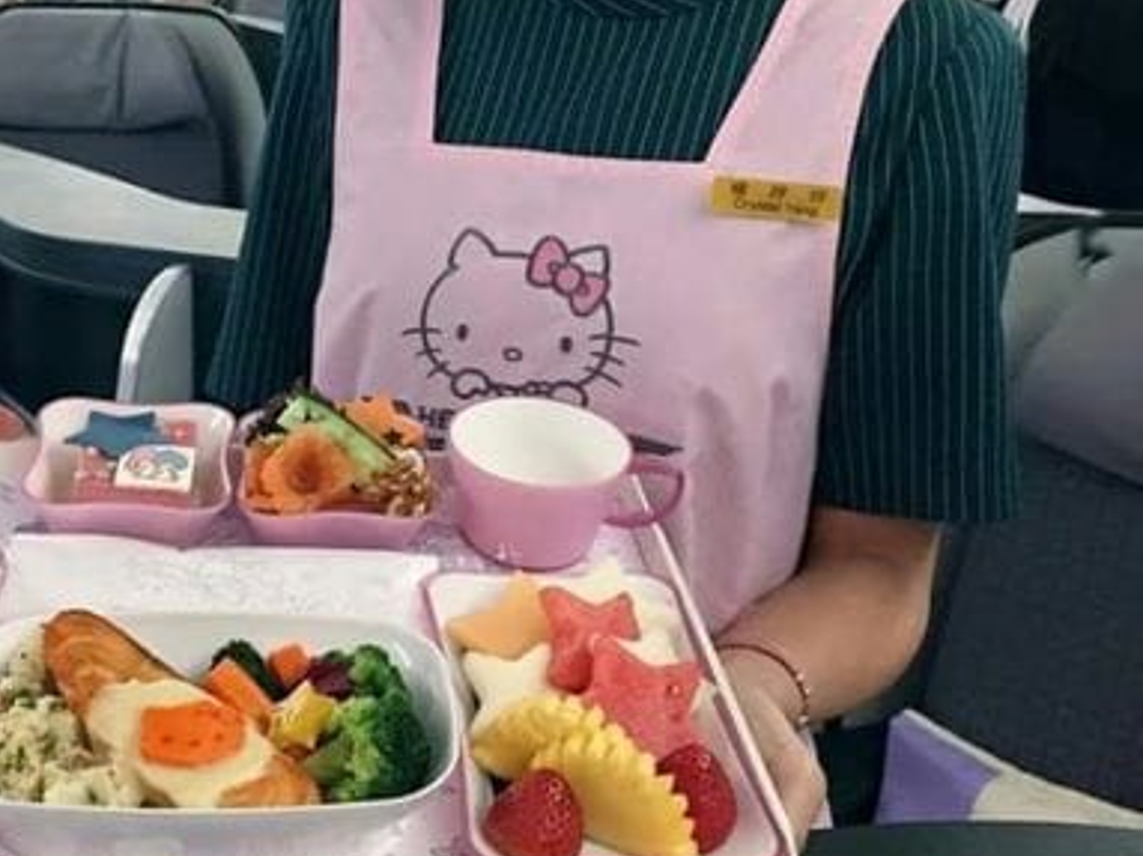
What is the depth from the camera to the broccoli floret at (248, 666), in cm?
69.7
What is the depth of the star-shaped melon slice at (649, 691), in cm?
66.3
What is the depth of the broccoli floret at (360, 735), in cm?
62.7
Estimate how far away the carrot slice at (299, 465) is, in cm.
82.3
